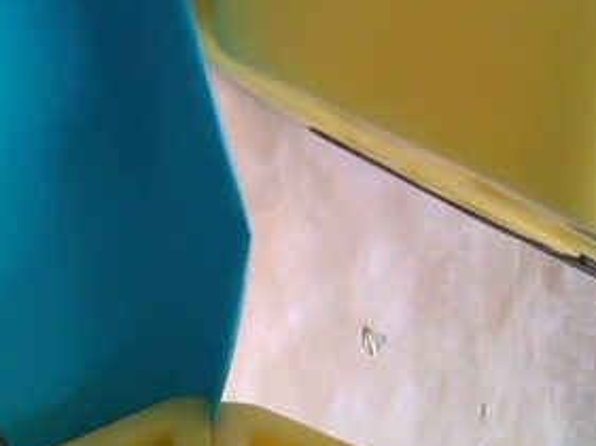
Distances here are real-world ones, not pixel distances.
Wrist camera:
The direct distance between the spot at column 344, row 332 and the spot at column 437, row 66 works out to 9.5 centimetres.
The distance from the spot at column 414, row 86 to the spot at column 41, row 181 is 3.8 centimetres.
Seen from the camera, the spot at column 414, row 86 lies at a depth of 6.5 centimetres.
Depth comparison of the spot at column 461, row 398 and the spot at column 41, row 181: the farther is the spot at column 461, row 398.
